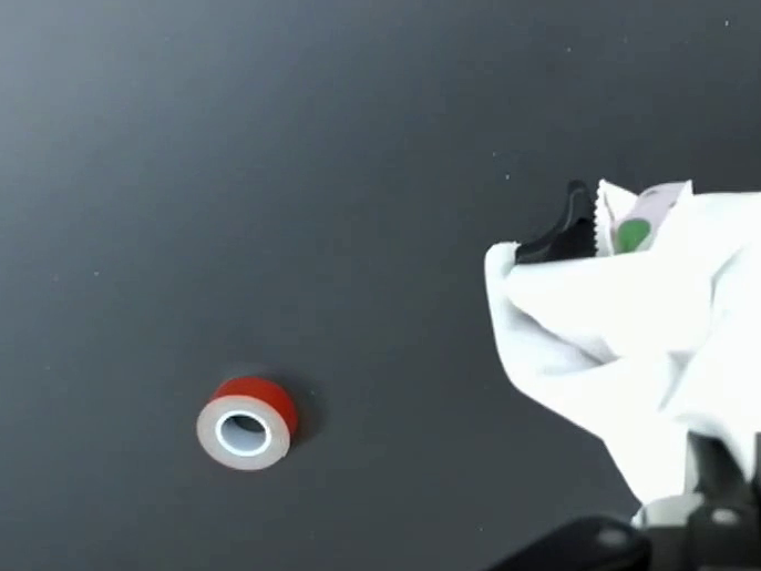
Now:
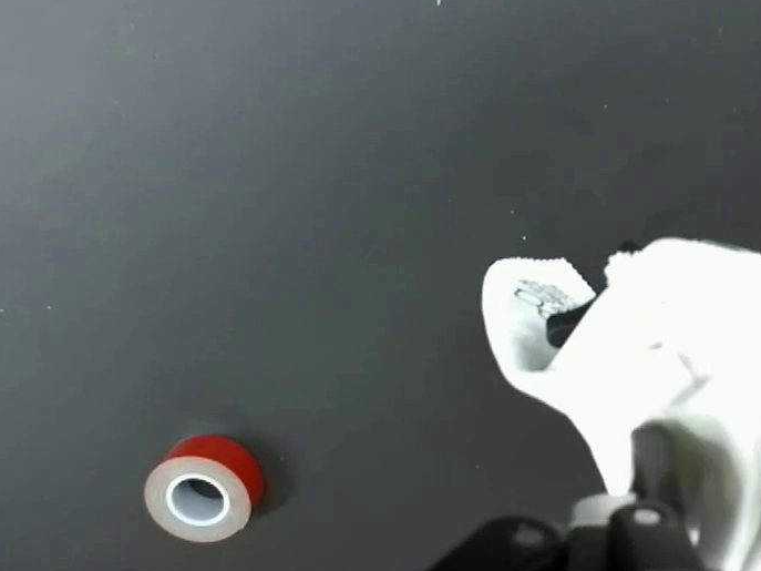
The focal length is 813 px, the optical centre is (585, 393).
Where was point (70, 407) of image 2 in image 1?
[125, 360]
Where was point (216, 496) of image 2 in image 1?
[259, 429]
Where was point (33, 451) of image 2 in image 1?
[98, 401]
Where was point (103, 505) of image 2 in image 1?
[162, 444]
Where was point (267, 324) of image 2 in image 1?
[289, 274]
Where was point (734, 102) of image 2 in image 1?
[690, 39]
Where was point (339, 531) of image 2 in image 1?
[369, 454]
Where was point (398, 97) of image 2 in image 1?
[385, 59]
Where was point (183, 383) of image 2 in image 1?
[220, 331]
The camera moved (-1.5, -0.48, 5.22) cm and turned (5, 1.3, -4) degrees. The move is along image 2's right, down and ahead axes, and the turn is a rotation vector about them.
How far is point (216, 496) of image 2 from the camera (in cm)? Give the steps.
Match in image 1: (259, 429)
Lens distortion: small
Corrected for the turn = (259, 429) rotated by (-5, -1.3, 4) degrees = (231, 477)
Disparity in y = 477 − 496 = -19 px
Pixels from centre = 477 − 393 = 84 px
Depth = (focal length × move down − pixels from centre × move ahead) ÷ disparity = (813 × (-0.48) − 84 × 5.22) ÷ (-19) = (-390.24 − 438.48) ÷ (-19) = -828.72 ÷ (-19) = 43.6 cm
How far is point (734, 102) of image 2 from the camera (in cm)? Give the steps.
Match in image 1: (690, 39)
Lens distortion: small
Corrected for the turn = (690, 39) rotated by (-5, -1.3, 4) degrees = (689, 128)
Disparity in x = 689 − 734 = -45 px
Pixels from centre = 689 − 585 = 104 px
Depth = (focal length × move right − pixels from centre × move ahead) ÷ disparity = (813 × (-1.5) − 104 × 5.22) ÷ (-45) = (-1219.5 − 542.88) ÷ (-45) = -1762.38 ÷ (-45) = 39.2 cm
